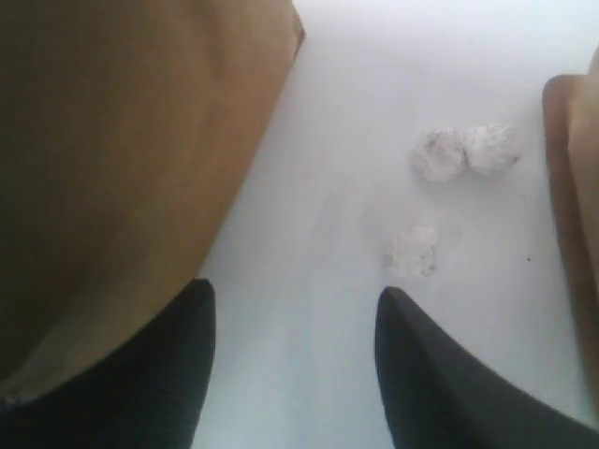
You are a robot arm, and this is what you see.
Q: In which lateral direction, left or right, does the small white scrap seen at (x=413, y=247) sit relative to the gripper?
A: Easy: right.
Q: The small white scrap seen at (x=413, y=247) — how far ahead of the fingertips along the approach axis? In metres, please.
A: The small white scrap seen at (x=413, y=247): 0.038 metres.
